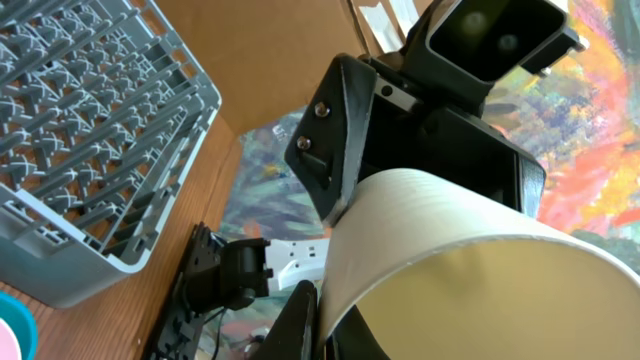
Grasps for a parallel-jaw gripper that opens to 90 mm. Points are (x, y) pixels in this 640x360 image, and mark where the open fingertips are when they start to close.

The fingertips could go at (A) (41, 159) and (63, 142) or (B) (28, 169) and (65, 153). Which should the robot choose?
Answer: A

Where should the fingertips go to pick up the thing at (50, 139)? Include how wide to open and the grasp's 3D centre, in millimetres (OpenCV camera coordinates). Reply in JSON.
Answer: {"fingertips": [[32, 157], [66, 140]], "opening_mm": 55, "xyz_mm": [-335, -41, 399]}

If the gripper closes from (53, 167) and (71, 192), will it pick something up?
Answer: Yes

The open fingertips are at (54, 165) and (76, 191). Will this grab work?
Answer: Yes

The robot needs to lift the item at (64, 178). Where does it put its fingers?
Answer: [[41, 205], [73, 165]]

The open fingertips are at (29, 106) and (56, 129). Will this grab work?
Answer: Yes

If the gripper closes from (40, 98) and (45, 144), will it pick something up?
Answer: No

